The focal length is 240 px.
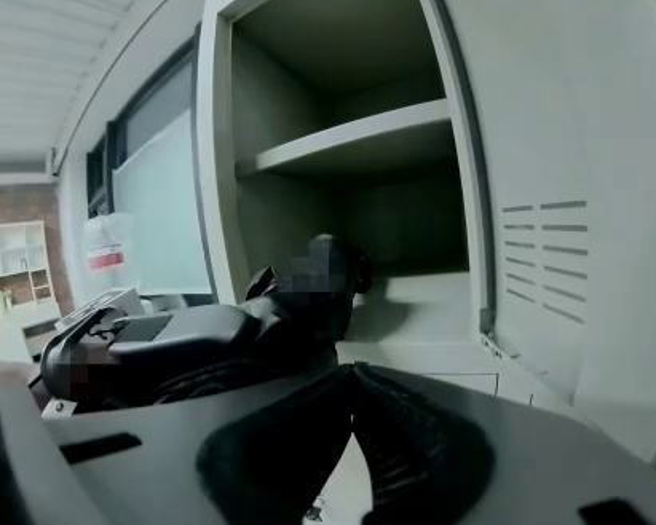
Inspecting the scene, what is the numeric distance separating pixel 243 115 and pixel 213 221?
0.478ft

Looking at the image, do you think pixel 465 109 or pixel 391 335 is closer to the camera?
pixel 465 109

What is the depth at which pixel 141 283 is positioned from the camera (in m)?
1.29

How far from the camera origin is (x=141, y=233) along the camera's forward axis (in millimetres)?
1865

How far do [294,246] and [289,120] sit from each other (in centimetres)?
22.1

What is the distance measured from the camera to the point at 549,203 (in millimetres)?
87

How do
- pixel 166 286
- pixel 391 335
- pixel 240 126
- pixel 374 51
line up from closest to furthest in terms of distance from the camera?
pixel 391 335, pixel 240 126, pixel 374 51, pixel 166 286

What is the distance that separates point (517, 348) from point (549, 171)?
113mm

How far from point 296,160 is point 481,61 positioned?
214 millimetres

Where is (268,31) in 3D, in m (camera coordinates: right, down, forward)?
(-0.098, -0.334, 0.263)

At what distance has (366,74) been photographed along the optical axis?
0.43 m

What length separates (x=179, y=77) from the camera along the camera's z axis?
1.40 metres

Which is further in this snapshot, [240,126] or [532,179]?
[240,126]

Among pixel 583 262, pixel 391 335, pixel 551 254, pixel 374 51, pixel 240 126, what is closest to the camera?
pixel 583 262

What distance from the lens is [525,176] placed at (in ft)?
0.33

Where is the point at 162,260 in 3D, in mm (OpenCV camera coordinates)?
(-1289, 7, 1720)

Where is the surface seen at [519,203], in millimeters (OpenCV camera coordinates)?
(111, -33, 112)

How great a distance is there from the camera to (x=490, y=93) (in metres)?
0.11

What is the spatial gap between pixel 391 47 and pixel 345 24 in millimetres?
115

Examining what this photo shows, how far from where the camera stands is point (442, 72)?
0.442 feet

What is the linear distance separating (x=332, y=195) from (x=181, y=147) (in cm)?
150.5

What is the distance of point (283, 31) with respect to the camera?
26.7 cm

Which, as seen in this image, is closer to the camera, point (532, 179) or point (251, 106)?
point (532, 179)
